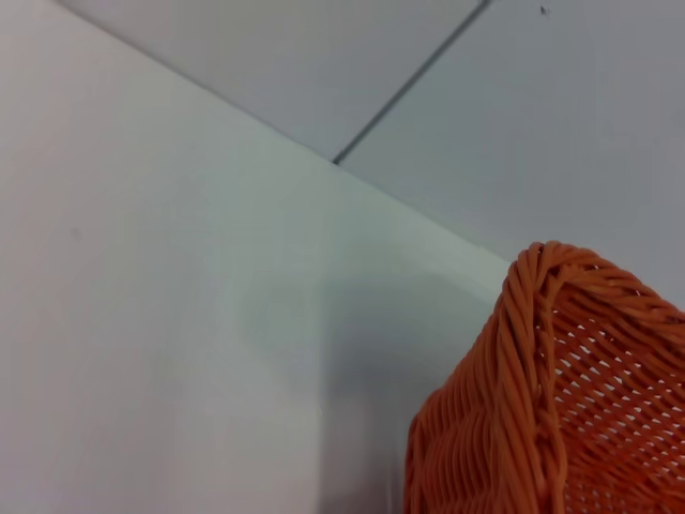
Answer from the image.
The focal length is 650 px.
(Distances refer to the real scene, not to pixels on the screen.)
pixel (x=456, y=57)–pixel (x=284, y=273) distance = 0.144 m
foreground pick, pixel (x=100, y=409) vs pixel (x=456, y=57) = pixel (x=100, y=409)
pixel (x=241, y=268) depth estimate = 0.309 m
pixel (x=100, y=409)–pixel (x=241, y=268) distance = 0.099 m
